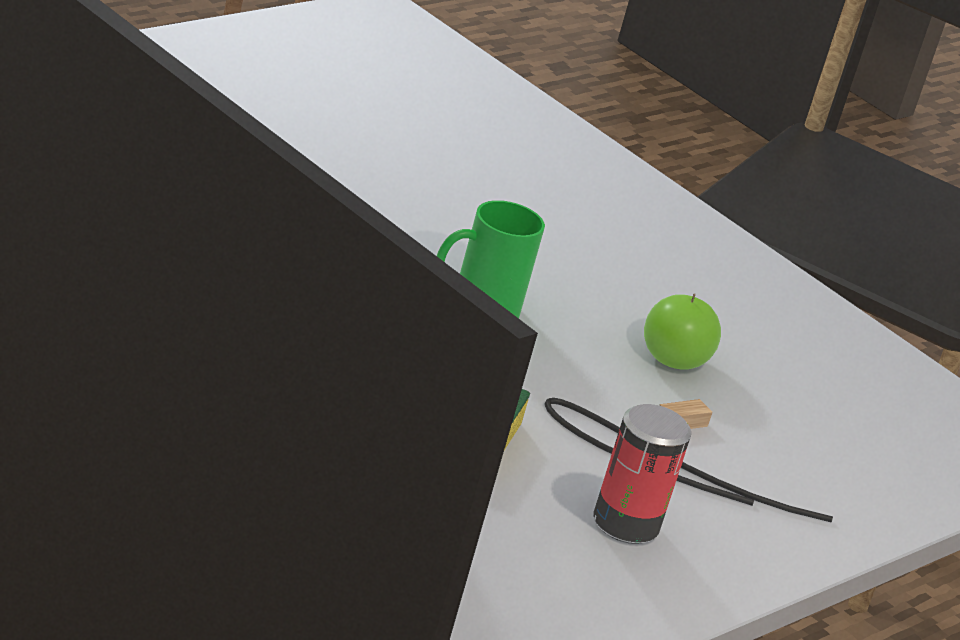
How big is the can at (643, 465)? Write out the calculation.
Actual size: about 13.4 cm
Edges: (619, 540), (663, 407)
Apparent size = sqrt((663 - 619)^2 + (540 - 407)^2) = 140 px
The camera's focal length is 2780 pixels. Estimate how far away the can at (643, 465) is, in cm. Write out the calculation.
Distance from the camera = focal length * actual size / apparent size = 2780 * 13.4 / 140 = 266.1 cm
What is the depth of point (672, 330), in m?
2.900
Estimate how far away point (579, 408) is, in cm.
282.1
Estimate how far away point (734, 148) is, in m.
5.005
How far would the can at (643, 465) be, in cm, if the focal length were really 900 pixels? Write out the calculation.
Distance from the camera = focal length * actual size / apparent size = 900 * 13.4 / 140 = 86.1 cm
